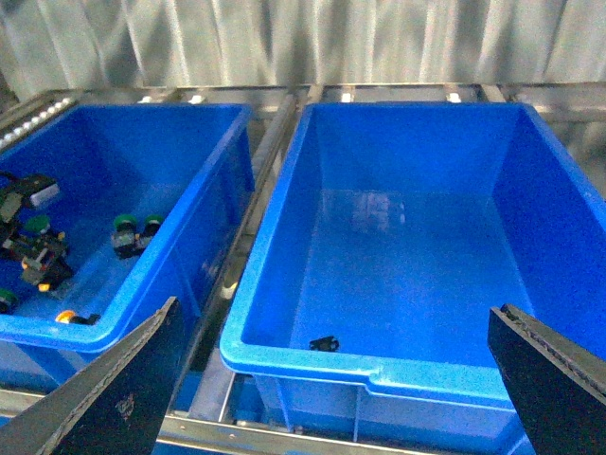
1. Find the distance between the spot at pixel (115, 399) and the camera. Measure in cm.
7.3 cm
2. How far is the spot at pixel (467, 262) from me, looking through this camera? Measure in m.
0.578 m
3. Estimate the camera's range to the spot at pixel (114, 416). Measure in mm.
73 mm
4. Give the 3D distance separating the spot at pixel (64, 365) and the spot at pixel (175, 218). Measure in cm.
18.2 cm
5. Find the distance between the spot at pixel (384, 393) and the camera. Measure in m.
0.265 m
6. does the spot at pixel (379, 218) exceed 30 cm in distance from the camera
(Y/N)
Y
